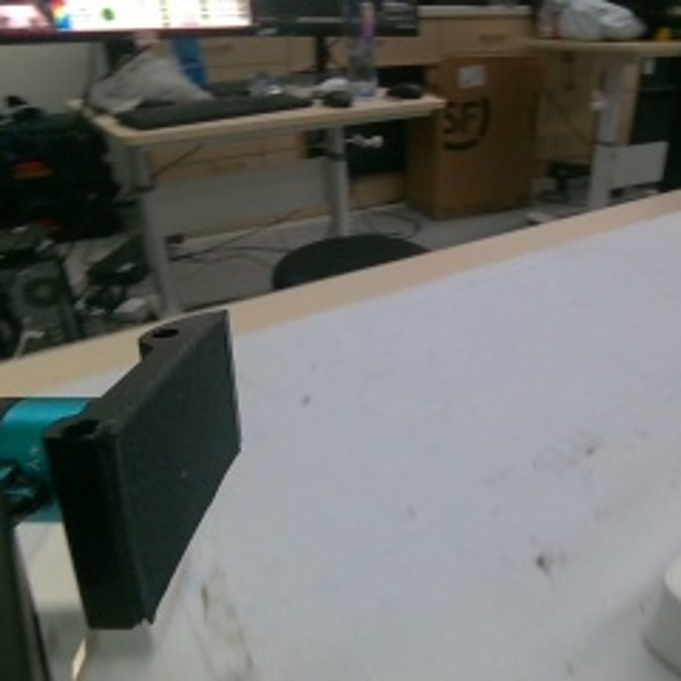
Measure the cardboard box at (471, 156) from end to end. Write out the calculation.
Actual span ≈ 64.9 cm
Edge pixels: (467, 213), (478, 58)
Span in pixels = √((478 − 467)² + (213 − 58)²) = 155 px
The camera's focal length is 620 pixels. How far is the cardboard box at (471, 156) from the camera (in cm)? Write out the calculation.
Depth = focal length × actual span ÷ span in pixels = 620 × 64.9 ÷ 155 = 259.6 cm
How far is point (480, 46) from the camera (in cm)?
257.8
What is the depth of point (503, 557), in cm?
24.1
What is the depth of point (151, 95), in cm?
144.3
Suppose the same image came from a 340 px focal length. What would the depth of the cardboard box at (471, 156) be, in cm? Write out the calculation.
Depth = focal length × actual span ÷ span in pixels = 340 × 64.9 ÷ 155 = 142.4 cm
